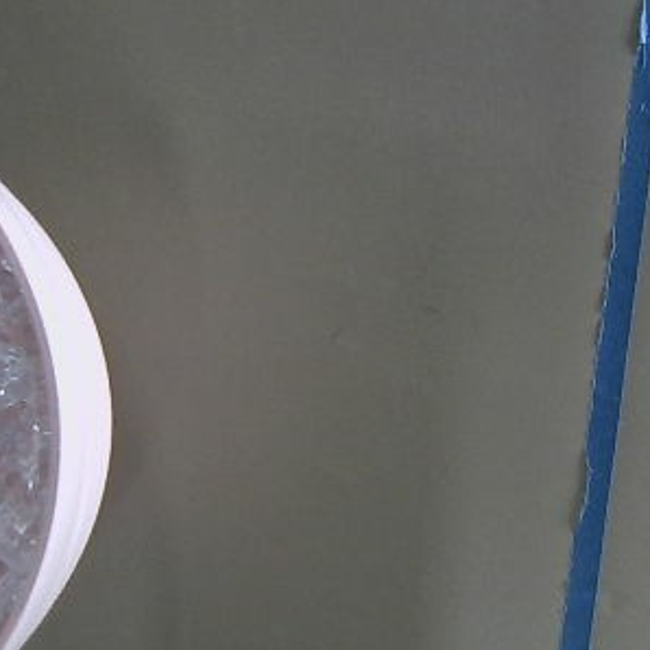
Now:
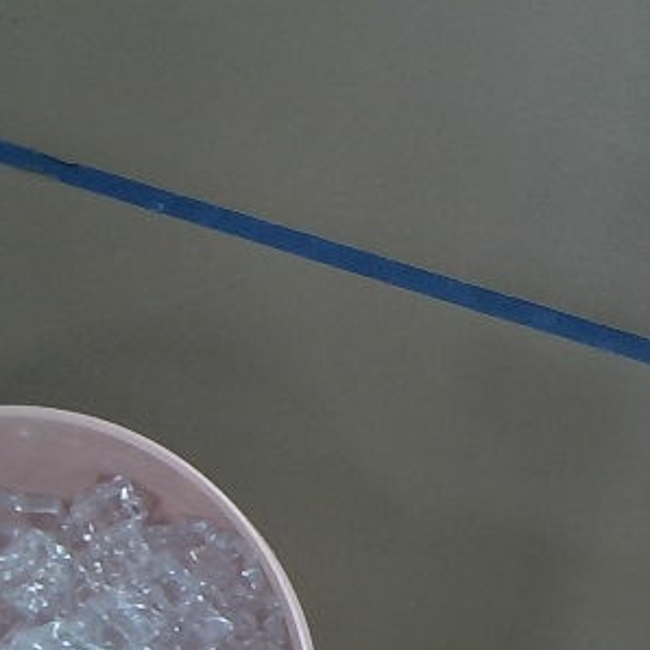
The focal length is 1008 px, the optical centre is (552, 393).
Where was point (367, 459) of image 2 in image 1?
[130, 83]
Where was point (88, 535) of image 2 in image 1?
out of view
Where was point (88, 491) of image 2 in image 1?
out of view
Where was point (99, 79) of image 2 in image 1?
out of view
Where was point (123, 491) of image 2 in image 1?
out of view
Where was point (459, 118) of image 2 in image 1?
out of view
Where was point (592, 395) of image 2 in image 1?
out of view
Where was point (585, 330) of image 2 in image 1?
out of view
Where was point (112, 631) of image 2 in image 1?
out of view
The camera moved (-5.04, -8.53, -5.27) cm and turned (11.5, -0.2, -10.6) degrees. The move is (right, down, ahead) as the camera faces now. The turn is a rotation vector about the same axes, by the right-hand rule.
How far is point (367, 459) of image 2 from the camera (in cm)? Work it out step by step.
In image 1: (130, 83)
Lens distortion: small
With the camera's turn undone = (130, 83) rotated by (-11.5, 0.2, 10.6) degrees = (197, 226)
Parallax in y = 226 - 459 = -233 px
Pixels from centre = 226 - 393 = -167 px
Depth = (focal length · move down - pixels from centre · move ahead) / parallax = (1008 · (-8.53) - (-167) · (-5.27)) / (-233) = (-8598.24 - 880.09) / (-233) = -9478.33 / (-233) = 40.7 cm
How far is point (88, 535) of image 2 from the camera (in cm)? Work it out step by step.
In image 1: out of view, so can't triangulate
Depth ≈ 36.5 cm
